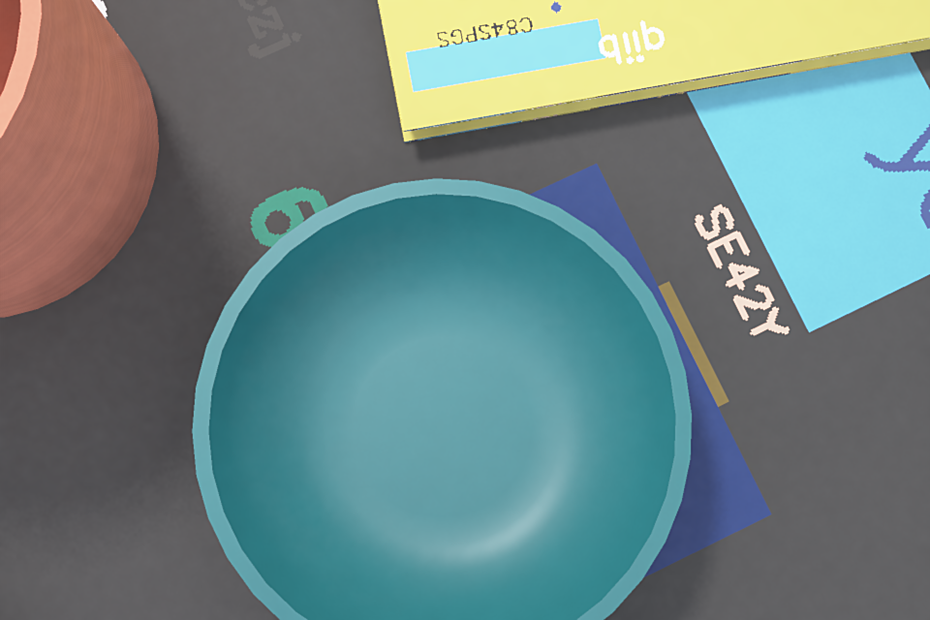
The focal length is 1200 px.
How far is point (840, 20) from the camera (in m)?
0.251
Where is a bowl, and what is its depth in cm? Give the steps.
Location: (442, 414)
Endpoints: (195, 399), (689, 399)
Size in the image = 689 − 195 = 494 px
Real size ≈ 9.2 cm
Depth = focal length × real size ÷ size in the image = 1200 × 9.2 ÷ 494 = 22.3 cm
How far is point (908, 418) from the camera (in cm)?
25.1
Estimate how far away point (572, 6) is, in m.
0.250
